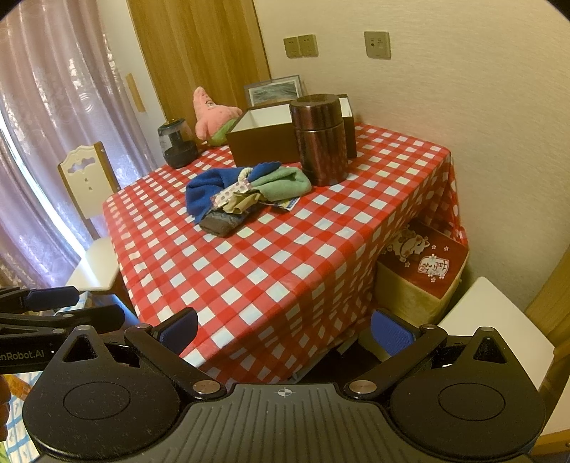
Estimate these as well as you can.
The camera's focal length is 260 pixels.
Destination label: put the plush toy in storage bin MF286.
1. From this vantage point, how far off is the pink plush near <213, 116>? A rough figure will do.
about 836 millimetres
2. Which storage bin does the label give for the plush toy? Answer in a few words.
Bin MF286
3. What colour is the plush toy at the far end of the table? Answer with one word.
Pink
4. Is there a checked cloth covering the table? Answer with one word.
Yes
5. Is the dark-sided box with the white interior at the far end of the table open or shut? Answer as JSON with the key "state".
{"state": "open"}
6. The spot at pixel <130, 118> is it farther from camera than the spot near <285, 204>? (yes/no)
yes
